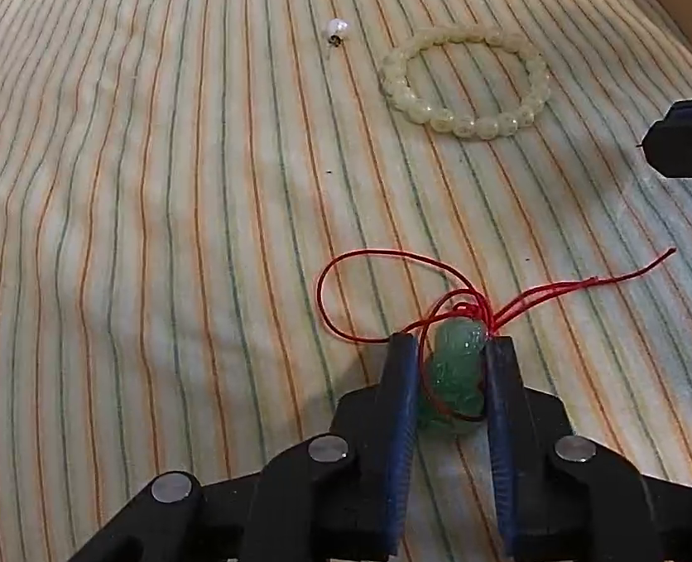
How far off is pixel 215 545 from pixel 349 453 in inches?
1.09

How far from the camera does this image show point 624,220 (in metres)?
0.136

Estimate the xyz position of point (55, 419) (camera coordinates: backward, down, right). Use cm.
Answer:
(-11.8, 3.8, -7.9)

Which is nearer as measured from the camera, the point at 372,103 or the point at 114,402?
the point at 114,402

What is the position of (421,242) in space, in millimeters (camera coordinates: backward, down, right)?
(-137, -11, 20)

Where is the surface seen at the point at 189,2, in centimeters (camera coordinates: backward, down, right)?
(-19.6, -11.9, -7.6)

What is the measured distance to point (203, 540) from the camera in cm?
7.2

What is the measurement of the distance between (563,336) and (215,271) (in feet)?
0.305

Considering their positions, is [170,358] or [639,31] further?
[639,31]

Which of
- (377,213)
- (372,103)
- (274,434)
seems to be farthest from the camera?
(372,103)

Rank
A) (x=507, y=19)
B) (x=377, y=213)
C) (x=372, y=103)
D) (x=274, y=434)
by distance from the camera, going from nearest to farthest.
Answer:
1. (x=274, y=434)
2. (x=377, y=213)
3. (x=372, y=103)
4. (x=507, y=19)

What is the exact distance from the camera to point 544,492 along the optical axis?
0.233ft

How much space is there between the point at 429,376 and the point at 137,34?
0.181 m

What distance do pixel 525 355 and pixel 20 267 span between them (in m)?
0.150

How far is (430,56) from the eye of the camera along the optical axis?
172 mm

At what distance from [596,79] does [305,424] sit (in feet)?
0.522

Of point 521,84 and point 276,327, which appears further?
point 521,84

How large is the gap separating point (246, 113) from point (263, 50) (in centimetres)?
3.4

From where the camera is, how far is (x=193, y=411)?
0.119 metres

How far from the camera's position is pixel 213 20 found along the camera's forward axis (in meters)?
0.188

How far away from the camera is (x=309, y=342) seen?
0.126 meters

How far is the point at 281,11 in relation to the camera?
18.9 centimetres

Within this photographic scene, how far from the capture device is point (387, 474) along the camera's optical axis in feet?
0.257
